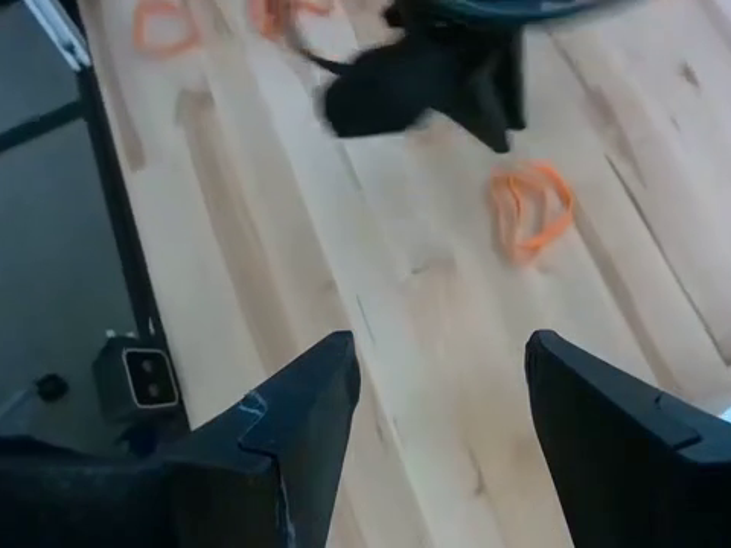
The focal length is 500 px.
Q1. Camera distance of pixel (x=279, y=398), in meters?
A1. Depth: 0.073 m.

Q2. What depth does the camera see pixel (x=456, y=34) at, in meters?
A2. Somewhere near 0.238 m.

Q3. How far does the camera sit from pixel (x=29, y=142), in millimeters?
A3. 1579 mm or so.

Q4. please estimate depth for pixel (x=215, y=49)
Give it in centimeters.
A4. Roughly 45.1 cm.

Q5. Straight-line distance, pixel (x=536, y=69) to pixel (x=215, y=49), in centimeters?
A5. About 28.1 cm apart.

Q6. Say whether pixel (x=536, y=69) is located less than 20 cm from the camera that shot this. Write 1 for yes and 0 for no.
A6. 0

